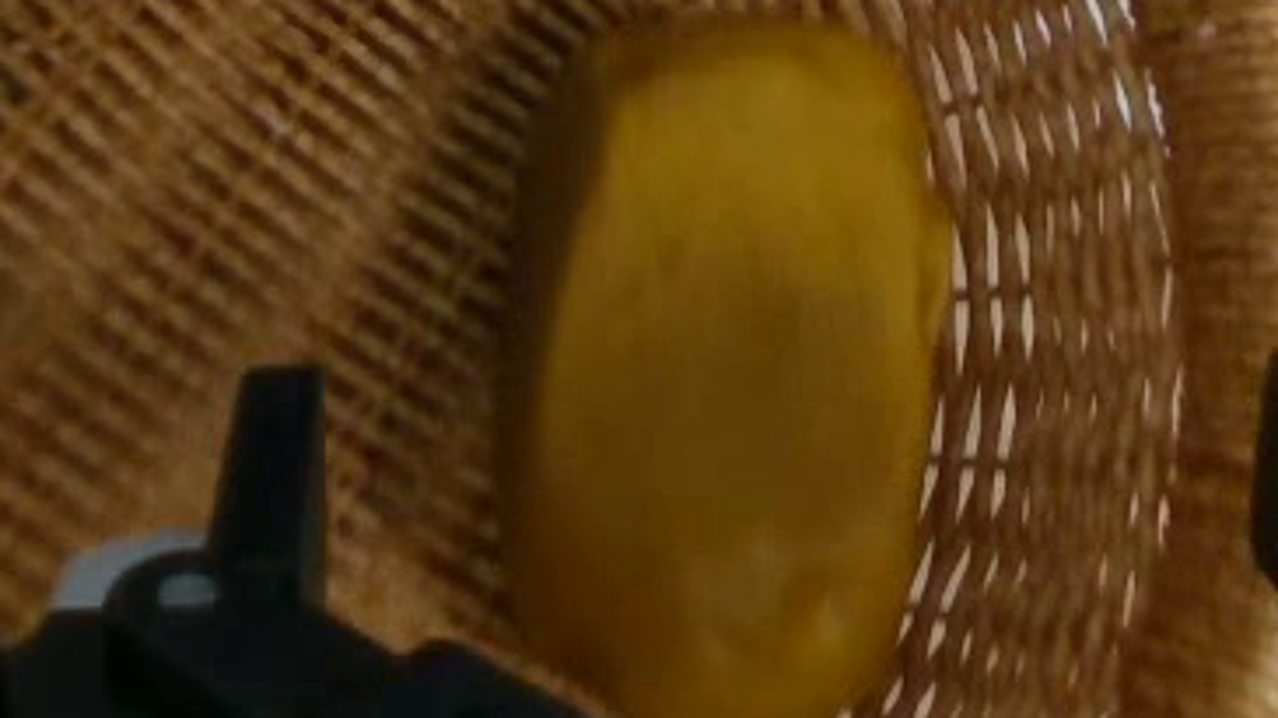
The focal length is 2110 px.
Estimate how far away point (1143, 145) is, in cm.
27.8
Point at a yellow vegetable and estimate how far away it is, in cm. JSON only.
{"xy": [737, 232], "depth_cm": 25.4}
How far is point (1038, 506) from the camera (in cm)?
27.7
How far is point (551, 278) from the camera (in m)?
0.258
